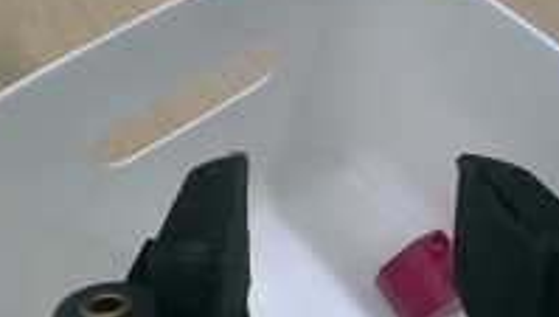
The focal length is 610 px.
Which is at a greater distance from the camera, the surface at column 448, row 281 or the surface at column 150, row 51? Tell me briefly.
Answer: I'd go with the surface at column 448, row 281.
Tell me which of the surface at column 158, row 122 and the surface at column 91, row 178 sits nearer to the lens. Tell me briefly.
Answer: The surface at column 91, row 178.
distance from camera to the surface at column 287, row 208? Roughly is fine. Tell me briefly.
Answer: Roughly 323mm from the viewpoint.
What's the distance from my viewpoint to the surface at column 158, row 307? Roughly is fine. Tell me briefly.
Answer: Looks like 73mm.
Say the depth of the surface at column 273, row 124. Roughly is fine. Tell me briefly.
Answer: About 291mm.
